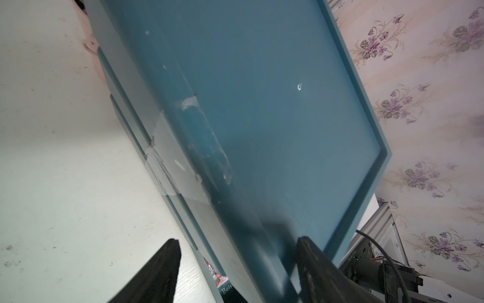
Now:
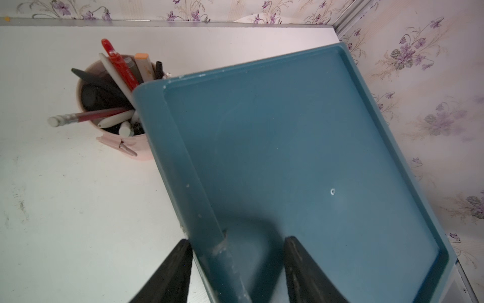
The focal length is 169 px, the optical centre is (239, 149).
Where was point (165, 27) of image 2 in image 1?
out of view
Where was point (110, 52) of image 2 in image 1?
out of view
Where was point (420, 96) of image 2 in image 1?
[379, 83]
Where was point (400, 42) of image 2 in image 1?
[368, 34]
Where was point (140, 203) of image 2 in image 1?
[123, 134]
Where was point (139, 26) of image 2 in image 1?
out of view
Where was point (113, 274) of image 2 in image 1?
[91, 199]
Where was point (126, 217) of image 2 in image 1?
[107, 145]
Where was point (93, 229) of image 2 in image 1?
[69, 152]
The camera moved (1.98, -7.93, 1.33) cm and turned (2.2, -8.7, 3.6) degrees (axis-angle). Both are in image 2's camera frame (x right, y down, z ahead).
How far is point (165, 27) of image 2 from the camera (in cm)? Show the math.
Match in image 1: out of view, so can't triangulate
Estimated depth ~ 36.8 cm
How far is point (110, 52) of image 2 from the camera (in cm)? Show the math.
Match in image 1: out of view, so can't triangulate
Estimated depth ~ 17.7 cm
